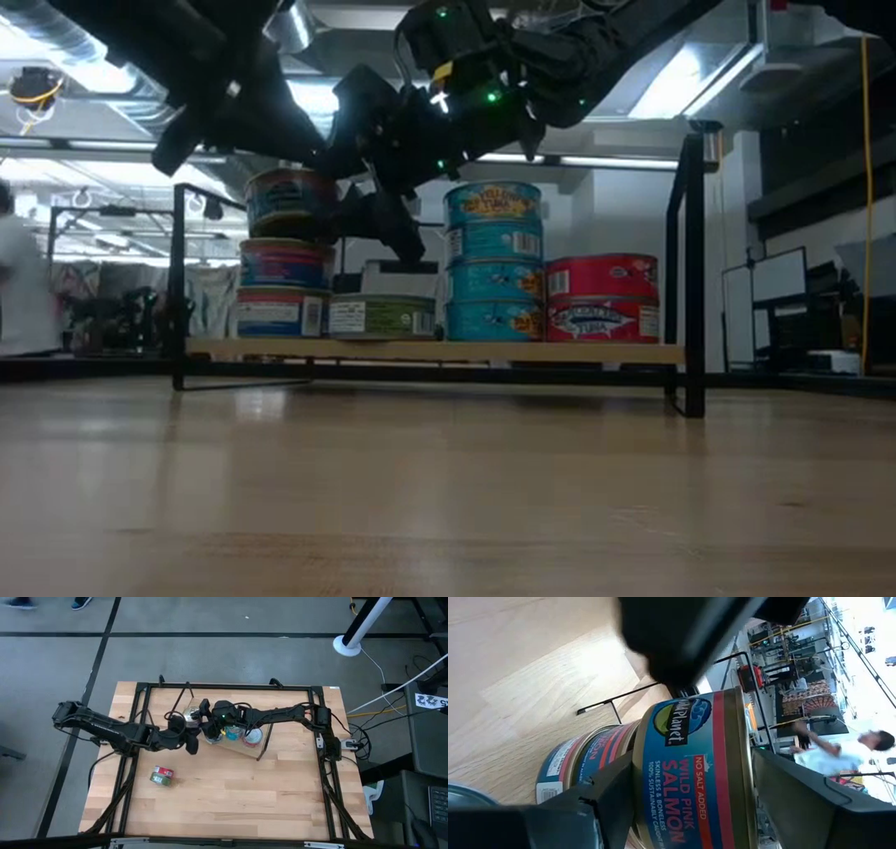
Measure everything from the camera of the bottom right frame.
* **camera depth of the salmon tin near (x=693, y=773) (cm):** 8.7
* **the salmon tin near (x=693, y=773) sideways distance from gripper (cm):** 0.3 left
